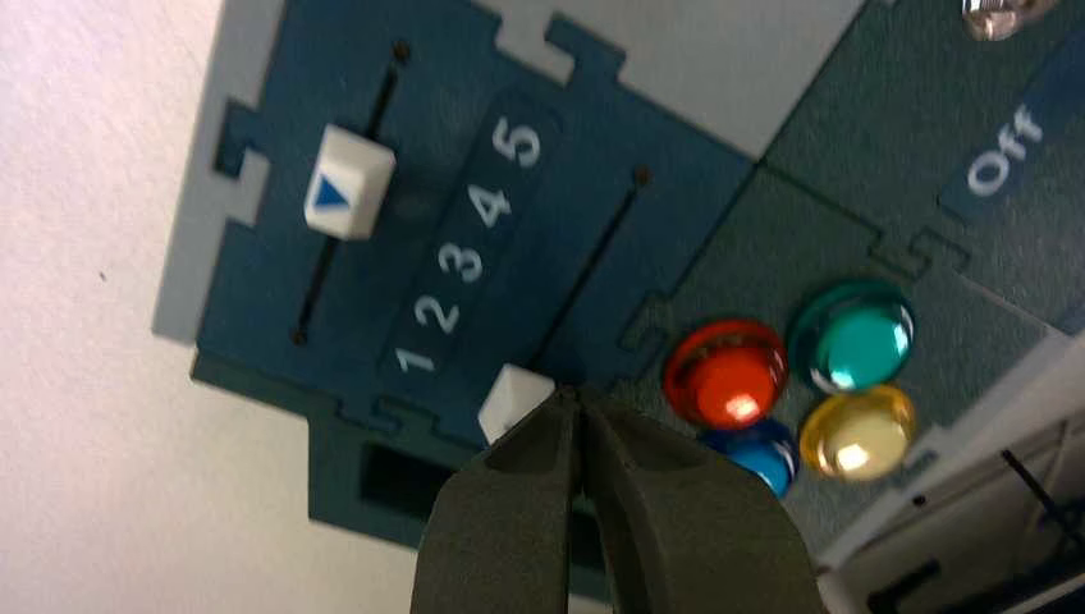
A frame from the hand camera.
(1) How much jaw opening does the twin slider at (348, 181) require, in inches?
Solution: 0.6in
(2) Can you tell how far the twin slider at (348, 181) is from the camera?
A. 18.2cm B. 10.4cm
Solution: B
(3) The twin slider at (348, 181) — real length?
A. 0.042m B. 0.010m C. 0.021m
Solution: C
